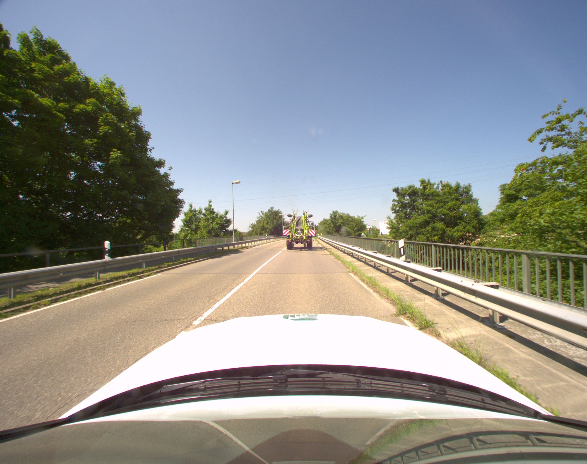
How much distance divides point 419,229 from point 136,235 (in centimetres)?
3042

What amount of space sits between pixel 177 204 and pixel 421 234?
27.6m

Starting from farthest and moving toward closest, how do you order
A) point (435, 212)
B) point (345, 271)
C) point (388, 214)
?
point (388, 214), point (435, 212), point (345, 271)

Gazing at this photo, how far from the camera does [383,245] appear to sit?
10.3 m

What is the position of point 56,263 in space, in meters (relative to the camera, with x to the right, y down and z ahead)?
(-11.19, 1.50, 10.22)

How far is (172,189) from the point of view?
17758 millimetres

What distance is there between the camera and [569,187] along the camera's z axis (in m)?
4.28

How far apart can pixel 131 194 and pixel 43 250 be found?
484cm

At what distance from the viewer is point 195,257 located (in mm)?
13461

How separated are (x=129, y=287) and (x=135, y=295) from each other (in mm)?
1075

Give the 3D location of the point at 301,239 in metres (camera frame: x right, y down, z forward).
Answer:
(0.27, 0.71, 17.03)

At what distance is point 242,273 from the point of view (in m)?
8.44

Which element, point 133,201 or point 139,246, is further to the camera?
point 139,246

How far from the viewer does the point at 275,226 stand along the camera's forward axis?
71.6 meters

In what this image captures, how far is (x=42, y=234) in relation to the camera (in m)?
9.53

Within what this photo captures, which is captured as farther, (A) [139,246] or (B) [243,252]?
(B) [243,252]

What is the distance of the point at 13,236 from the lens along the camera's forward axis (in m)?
8.74

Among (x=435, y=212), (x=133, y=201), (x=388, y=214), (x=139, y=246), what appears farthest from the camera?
(x=388, y=214)

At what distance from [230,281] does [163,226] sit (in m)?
13.9

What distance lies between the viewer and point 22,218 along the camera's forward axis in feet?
30.3

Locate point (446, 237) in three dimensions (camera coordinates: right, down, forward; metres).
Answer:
(18.08, 0.83, 26.66)

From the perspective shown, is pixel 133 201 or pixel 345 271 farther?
pixel 133 201

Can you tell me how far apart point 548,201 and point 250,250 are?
17.5m
